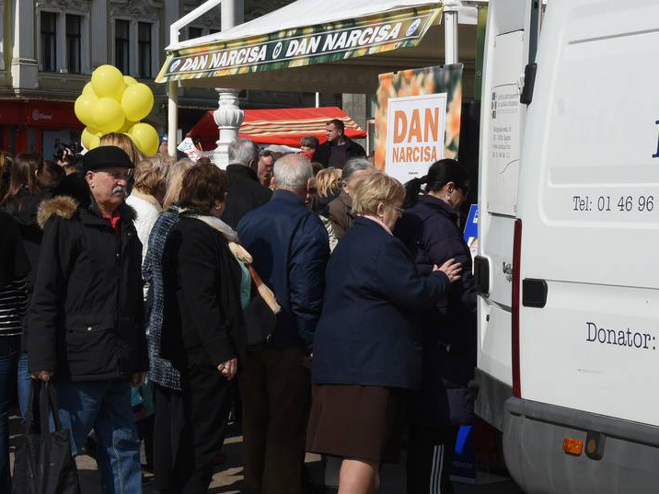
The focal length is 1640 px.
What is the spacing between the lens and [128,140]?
31.6 ft

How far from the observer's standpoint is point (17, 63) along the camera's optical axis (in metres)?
45.4

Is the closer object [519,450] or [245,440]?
[519,450]

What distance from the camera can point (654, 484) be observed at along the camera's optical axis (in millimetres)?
5931

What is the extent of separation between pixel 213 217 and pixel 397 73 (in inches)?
162

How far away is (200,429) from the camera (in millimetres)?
7813

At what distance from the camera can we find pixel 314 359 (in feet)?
26.0

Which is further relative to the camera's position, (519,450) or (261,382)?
(261,382)

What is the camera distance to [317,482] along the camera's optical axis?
964 cm

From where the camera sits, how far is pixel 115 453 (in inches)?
296

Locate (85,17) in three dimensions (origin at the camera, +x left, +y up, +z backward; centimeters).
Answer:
(722, 680, -4789)

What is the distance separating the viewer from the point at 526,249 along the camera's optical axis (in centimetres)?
656

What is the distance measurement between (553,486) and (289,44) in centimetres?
778

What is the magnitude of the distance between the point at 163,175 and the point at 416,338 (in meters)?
1.64

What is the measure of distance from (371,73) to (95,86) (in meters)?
3.68

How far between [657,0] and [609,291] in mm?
1068

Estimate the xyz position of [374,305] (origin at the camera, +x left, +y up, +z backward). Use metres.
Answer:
(-0.21, -0.28, -7.76)

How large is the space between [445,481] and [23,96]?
126 feet

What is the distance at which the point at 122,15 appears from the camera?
1934 inches

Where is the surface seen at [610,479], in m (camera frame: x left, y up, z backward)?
(-1.03, -0.85, -6.14)
